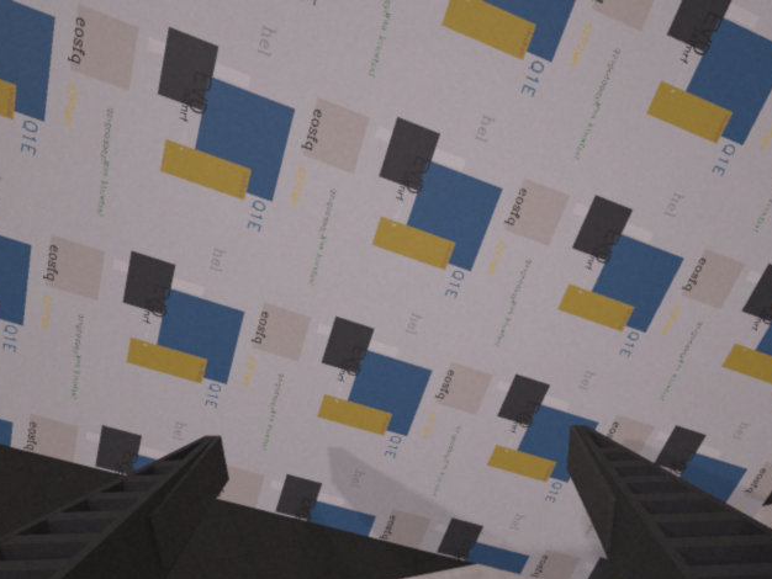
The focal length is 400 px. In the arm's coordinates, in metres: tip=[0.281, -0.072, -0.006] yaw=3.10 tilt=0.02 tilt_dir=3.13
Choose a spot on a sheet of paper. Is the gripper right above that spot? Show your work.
Sheet of paper: pixel (427, 242)
Spot straight below the gripper: (403, 406)
Error right in the image ≈ 0.008 m
Error up in the image ≈ 0.047 m
Image right, in the arm's axes = (cos(yaw), sin(yaw)) = (cos(3.10), sin(3.10)) = (-0.999, 0.042)
Image up, in the arm's axes = (-sin(yaw), cos(yaw)) = (-0.042, -0.999)
Move = error right × image right + error up × image up = 0.008 × (-0.999, 0.042) + 0.047 × (-0.042, -0.999) = (-0.010, -0.047) m
Goal = tip + move = (0.281, -0.072) + (-0.010, -0.047) = (0.271, -0.119) m
Length of the move = √((-0.010)² + (-0.047)²) = 0.048 m
Lined up (within 0.02 m)? 0.048 ≥ 0.02, so no
